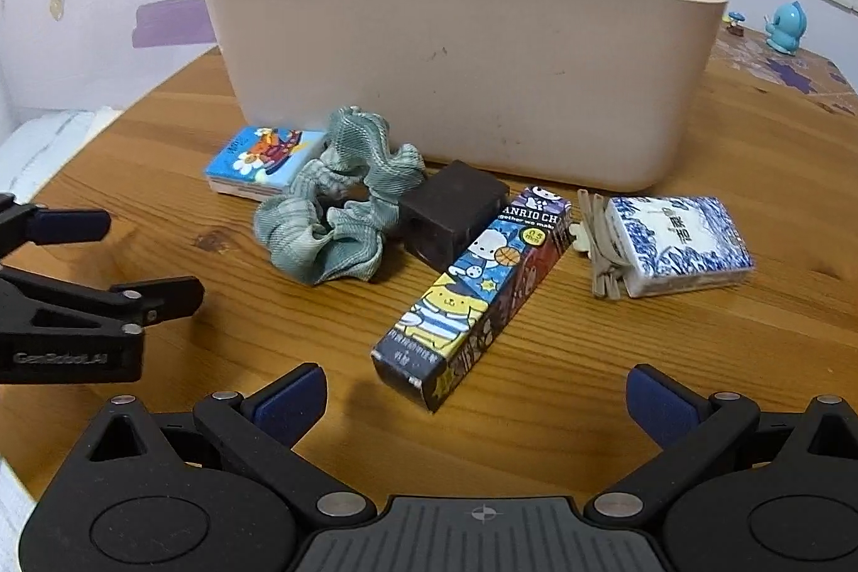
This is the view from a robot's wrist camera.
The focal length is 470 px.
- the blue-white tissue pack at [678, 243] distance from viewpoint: 19.7 centimeters
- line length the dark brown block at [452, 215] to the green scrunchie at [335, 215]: 5.3 centimeters
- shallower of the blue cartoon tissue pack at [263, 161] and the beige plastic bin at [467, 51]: The beige plastic bin
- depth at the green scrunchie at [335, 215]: 20.2 centimeters
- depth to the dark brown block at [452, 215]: 19.4 centimeters
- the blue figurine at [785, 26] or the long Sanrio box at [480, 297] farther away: The blue figurine
